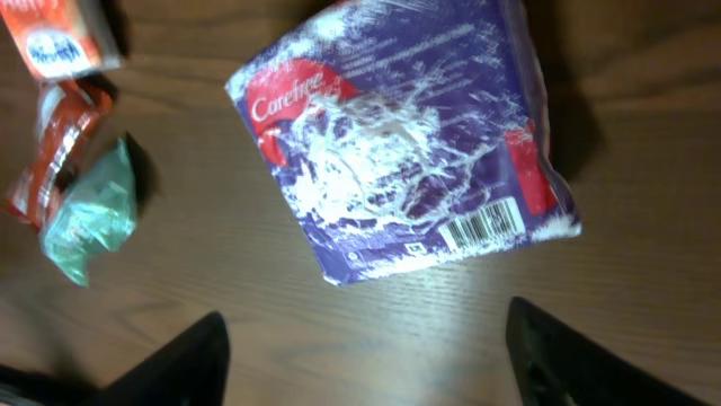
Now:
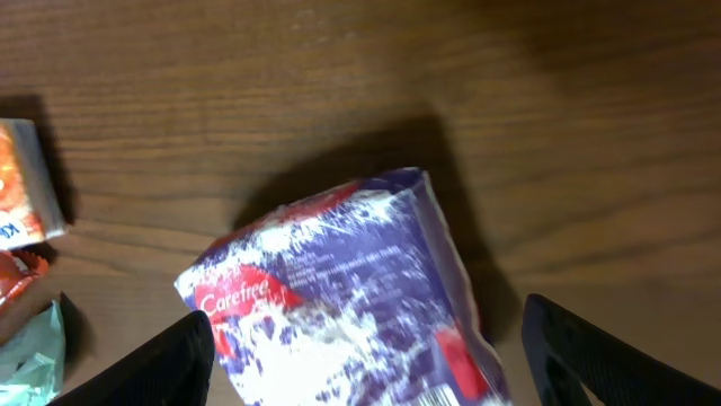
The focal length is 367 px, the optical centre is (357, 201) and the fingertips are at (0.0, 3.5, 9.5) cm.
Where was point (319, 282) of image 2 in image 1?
[378, 72]
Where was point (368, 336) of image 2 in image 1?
[430, 134]
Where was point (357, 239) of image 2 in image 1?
[425, 17]
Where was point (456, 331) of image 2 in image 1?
[530, 135]
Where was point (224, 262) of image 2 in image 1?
[276, 58]
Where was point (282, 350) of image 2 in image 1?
[335, 144]
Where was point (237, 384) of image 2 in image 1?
[289, 197]
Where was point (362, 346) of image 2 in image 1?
[421, 145]
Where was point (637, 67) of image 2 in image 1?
out of view
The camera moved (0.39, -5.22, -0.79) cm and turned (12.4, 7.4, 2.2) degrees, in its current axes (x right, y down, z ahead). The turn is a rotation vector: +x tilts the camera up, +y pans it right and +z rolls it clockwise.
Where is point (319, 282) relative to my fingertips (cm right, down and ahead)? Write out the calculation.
In image 1: (378, 72)
Lens distortion: small
With the camera's turn undone = (378, 72) rotated by (-12.4, -7.4, -2.2) degrees = (327, 156)
Shift in y = 156 − 282 = -126 px
Pixels from centre = 156 − 201 = -45 px
Depth = (focal length × move down − pixels from centre × move ahead) ÷ shift = (367 × (-5.22) − (-45) × (-0.79)) ÷ (-126) = (-1915.74 − 35.55) ÷ (-126) = -1951.29 ÷ (-126) = 15.5 cm
Right of the camera = (x − centre x) × depth ÷ focal length = (319 − 357) × 15.5 ÷ 367 = -1.6 cm
Down from the camera = (y − centre y) × depth ÷ focal length = (282 − 201) × 15.5 ÷ 367 = 3.4 cm
From the fingertips = (right, down, depth) − fingertips = (-1.6, 3.4, 15.5) − (0.0, 3.5, 9.5) = (-1.6, -0.1, 6.0) cm
Between the fingers? no
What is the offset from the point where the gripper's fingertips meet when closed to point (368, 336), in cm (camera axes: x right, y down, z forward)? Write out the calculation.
In image 1: (430, 134)
Lens distortion: small
With the camera's turn undone = (430, 134) rotated by (-12.4, -7.4, -2.2) degrees = (380, 213)
Shift in y = 213 − 336 = -123 px
Pixels from centre = 213 − 201 = 12 px
Depth = (focal length × move down − pixels from centre × move ahead) ÷ shift = (367 × (-5.22) − 12 × (-0.79)) ÷ (-123) = (-1915.74 − (-9.48)) ÷ (-123) = -1906.26 ÷ (-123) = 15.5 cm
Right of the camera = (x − centre x) × depth ÷ focal length = (368 − 357) × 15.5 ÷ 367 = 0.5 cm
Down from the camera = (y − centre y) × depth ÷ focal length = (336 − 201) × 15.5 ÷ 367 = 5.7 cm
From the fingertips = (right, down, depth) − fingertips = (0.5, 5.7, 15.5) − (0.0, 3.5, 9.5) = (0.5, 2.2, 6.0) cm
Between the fingers? no
